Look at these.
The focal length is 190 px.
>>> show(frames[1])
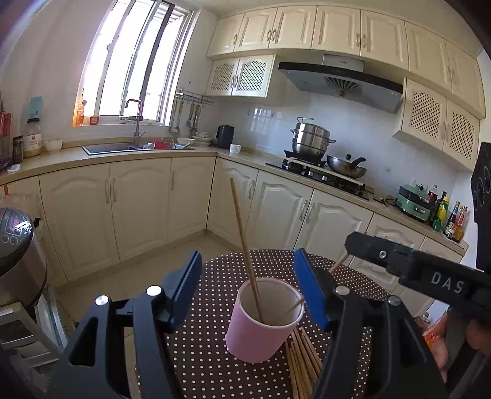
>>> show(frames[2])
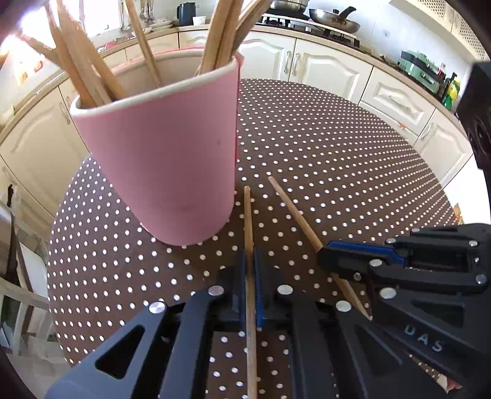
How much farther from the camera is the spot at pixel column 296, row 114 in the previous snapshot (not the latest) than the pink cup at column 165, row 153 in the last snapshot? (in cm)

151.3 cm.

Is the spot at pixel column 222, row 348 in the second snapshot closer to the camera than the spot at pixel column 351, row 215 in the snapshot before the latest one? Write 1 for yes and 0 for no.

1

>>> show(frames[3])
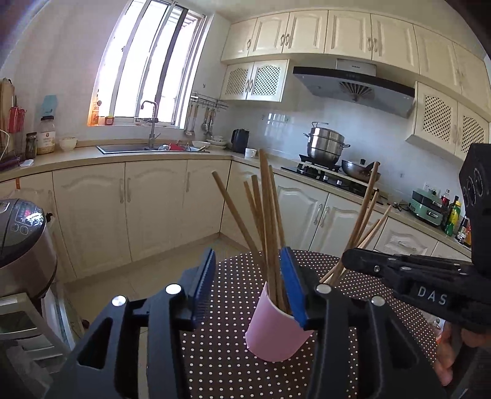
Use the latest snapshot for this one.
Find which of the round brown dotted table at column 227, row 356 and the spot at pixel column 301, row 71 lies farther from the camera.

The spot at pixel column 301, row 71.

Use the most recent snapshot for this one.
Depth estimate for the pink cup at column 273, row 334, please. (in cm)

16.9 cm.

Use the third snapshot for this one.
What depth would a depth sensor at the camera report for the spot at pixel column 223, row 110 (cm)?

188.5 cm.

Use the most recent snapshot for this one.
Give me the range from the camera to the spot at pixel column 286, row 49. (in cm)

115.9 cm.

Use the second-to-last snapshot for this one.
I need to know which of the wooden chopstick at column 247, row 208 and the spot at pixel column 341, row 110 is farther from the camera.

The spot at pixel column 341, row 110.

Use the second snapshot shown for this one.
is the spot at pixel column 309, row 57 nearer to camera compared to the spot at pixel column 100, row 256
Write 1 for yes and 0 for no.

0

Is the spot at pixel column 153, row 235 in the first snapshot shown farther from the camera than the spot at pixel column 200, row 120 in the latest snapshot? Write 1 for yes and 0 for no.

0

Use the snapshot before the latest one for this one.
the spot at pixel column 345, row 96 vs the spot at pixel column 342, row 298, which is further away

The spot at pixel column 345, row 96.

